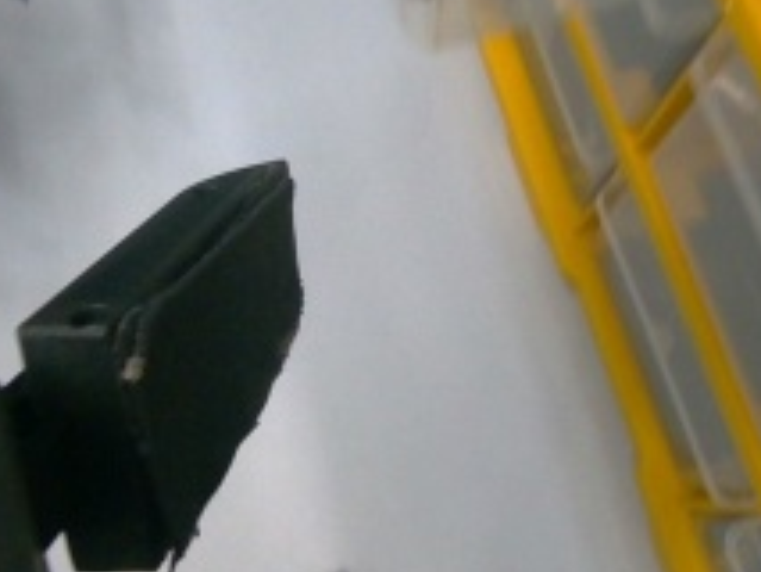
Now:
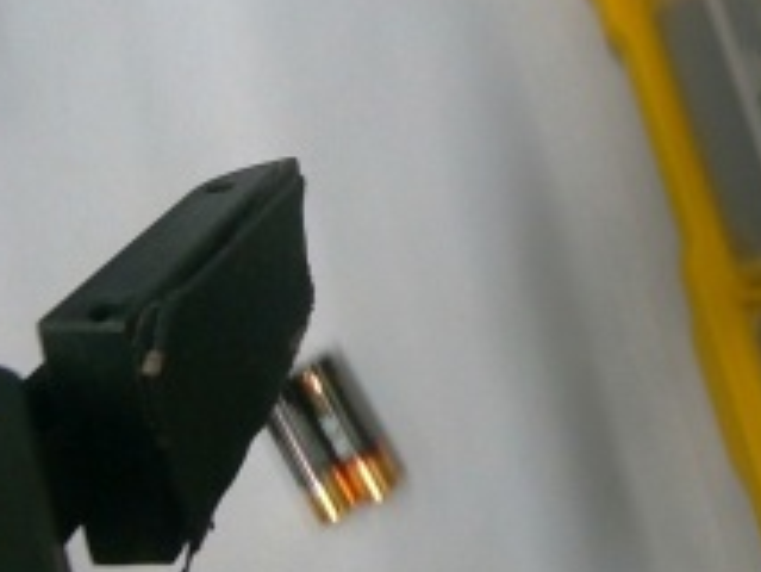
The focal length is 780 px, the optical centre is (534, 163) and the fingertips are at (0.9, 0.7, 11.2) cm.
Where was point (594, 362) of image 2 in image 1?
[568, 567]
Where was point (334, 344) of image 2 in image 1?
[341, 571]
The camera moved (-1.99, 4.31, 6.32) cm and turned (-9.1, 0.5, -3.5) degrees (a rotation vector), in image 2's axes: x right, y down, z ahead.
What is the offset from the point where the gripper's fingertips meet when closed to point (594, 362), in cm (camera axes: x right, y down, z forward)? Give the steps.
Same point in image 1: (568, 567)
Lens distortion: small
With the camera's turn undone = (568, 567) rotated by (9.1, -0.5, 3.5) degrees = (540, 422)
Parallax in y = 422 − 362 = 60 px
Pixels from centre = 422 − 163 = 259 px
Depth = (focal length × move down − pixels from centre × move ahead) ÷ parallax = (780 × 4.31 − 259 × 6.32) ÷ 60 = (3361.8 − 1636.88) ÷ 60 = 1724.92 ÷ 60 = 28.7 cm
Right of the camera = (x − centre x) × depth ÷ focal length = (594 − 534) × 28.7 ÷ 780 = 2.2 cm
Down from the camera = (y − centre y) × depth ÷ focal length = (362 − 163) × 28.7 ÷ 780 = 7.3 cm
From the fingertips = (right, down, depth) − fingertips = (2.2, 7.3, 28.7) − (0.9, 0.7, 11.2) = (1.3, 6.6, 17.5) cm
Between the fingers? no
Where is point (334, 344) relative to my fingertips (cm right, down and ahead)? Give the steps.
Same point in image 1: (341, 571)
Lens distortion: small
With the camera's turn undone = (341, 571) rotated by (9.1, -0.5, 3.5) degrees = (327, 413)
Parallax in y = 413 − 344 = 69 px
Pixels from centre = 413 − 163 = 250 px
Depth = (focal length × move down − pixels from centre × move ahead) ÷ parallax = (780 × 4.31 − 250 × 6.32) ÷ 69 = (3361.8 − 1580) ÷ 69 = 1781.8 ÷ 69 = 25.8 cm
Right of the camera = (x − centre x) × depth ÷ focal length = (334 − 534) × 25.8 ÷ 780 = -6.6 cm
Down from the camera = (y − centre y) × depth ÷ focal length = (344 − 163) × 25.8 ÷ 780 = 6.0 cm
From the fingertips = (right, down, depth) − fingertips = (-6.6, 6.0, 25.8) − (0.9, 0.7, 11.2) = (-7.5, 5.3, 14.6) cm
Between the fingers? no
